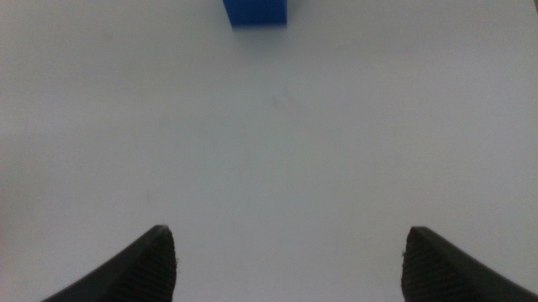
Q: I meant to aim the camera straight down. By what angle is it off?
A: Roughly 16°
